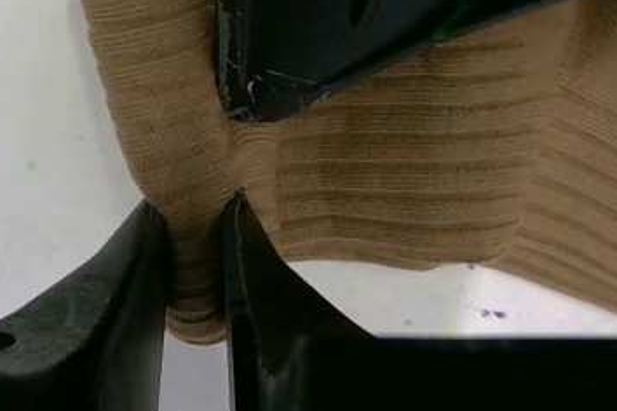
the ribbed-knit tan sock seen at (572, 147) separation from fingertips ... 8.9 cm.
